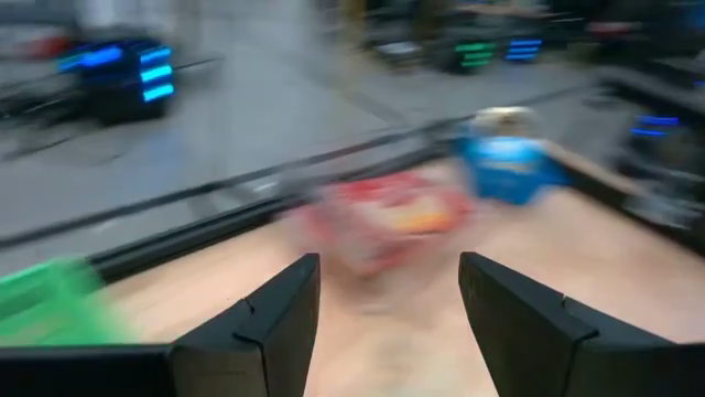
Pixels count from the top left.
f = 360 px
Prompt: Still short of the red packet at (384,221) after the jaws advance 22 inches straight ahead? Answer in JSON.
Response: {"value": false}

